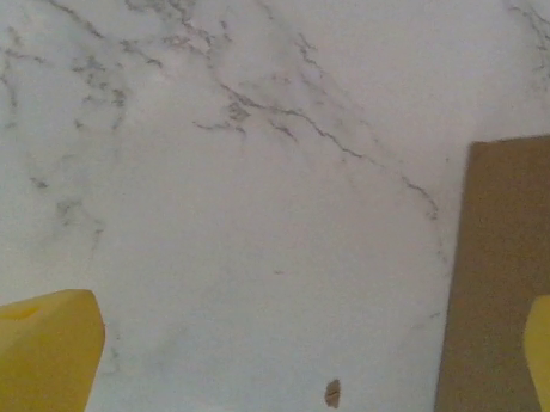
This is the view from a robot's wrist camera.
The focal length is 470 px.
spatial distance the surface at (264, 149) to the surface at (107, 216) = 4.3 cm
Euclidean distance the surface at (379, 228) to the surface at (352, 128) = 3.1 cm
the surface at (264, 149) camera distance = 12.8 cm
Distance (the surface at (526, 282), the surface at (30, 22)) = 13.7 cm
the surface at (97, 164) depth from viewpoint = 11.5 cm
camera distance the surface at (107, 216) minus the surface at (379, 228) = -2.4 cm
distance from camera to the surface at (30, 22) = 10.8 cm
